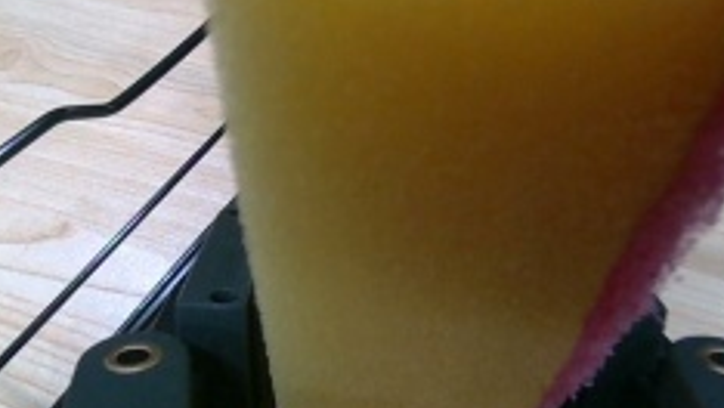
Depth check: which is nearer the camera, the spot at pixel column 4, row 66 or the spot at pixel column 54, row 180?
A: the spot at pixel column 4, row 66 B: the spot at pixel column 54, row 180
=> B
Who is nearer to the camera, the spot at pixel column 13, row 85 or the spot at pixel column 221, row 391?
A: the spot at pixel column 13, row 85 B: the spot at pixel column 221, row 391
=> B
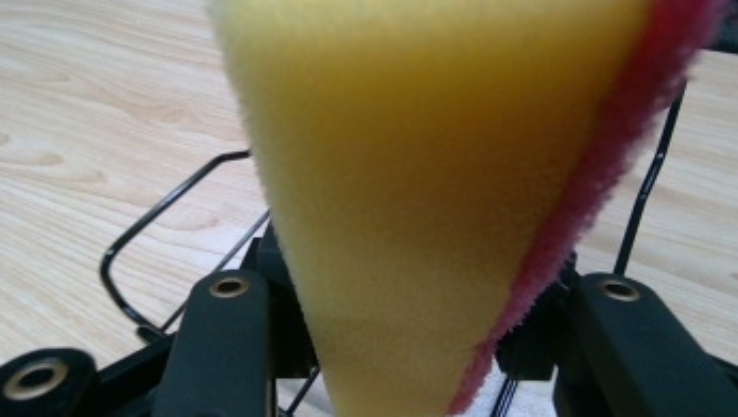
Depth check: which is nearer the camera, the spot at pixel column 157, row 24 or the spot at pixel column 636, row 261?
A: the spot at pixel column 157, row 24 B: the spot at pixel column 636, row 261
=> B
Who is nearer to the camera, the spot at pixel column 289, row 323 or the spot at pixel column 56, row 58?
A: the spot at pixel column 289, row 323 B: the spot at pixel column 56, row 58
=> A
